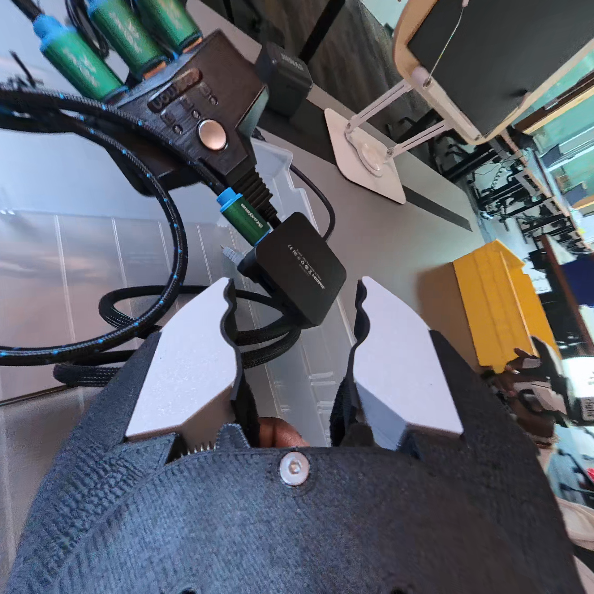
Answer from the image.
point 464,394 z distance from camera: 2.7 inches
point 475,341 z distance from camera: 22.3 inches
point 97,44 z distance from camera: 5.0 inches
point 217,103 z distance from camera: 5.5 inches
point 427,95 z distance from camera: 14.3 inches
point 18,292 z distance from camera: 6.5 inches
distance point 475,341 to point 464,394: 24.4 inches
